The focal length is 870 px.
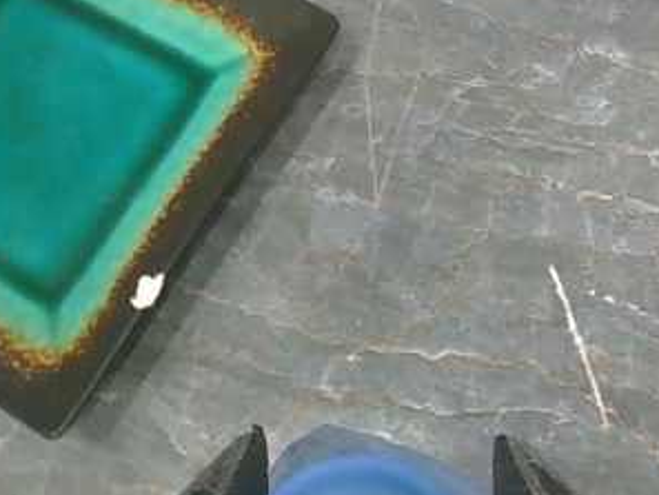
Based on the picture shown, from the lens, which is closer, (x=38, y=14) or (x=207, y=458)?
(x=207, y=458)

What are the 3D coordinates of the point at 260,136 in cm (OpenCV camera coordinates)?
(-2.7, -4.4, 36.0)

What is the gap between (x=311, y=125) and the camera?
38.3 centimetres

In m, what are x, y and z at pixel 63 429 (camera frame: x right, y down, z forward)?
(-0.102, 0.070, 0.337)

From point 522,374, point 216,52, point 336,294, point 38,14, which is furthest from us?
point 38,14

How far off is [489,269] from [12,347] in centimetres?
19.5

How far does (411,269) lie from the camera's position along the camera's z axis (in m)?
0.351

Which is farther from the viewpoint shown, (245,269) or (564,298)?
(245,269)

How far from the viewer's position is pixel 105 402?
361mm

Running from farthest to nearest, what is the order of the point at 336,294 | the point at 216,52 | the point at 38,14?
the point at 38,14, the point at 216,52, the point at 336,294

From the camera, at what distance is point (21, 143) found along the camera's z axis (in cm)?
39.8

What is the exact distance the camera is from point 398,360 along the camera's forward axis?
0.340m

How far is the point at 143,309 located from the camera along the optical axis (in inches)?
13.69

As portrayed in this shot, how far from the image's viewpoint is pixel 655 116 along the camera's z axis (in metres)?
0.351

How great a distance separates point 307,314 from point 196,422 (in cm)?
6.3

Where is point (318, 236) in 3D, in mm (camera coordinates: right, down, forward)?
(-4, -4, 365)

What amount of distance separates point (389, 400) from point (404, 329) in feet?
0.095

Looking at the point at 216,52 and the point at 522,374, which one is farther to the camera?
the point at 216,52

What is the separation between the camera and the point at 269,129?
0.362 meters

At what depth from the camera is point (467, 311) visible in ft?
1.118

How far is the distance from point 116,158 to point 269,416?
0.131 metres

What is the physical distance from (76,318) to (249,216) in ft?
0.269

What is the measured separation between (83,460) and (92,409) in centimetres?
2.1
